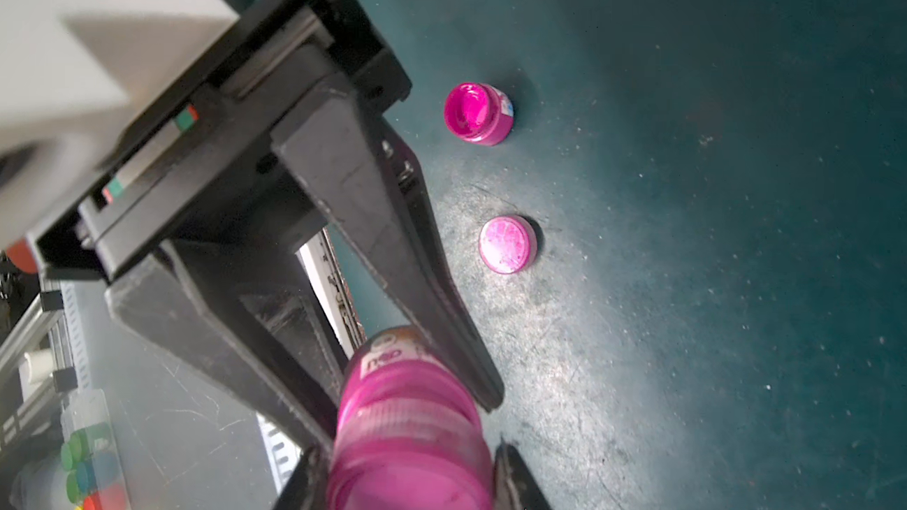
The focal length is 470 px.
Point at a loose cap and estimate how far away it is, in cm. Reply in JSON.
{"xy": [507, 243], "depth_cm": 27.8}
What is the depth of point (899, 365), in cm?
19.0
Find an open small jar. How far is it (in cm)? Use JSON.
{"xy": [478, 116], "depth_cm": 27.4}
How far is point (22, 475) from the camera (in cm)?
76.2
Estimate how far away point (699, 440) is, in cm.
22.9
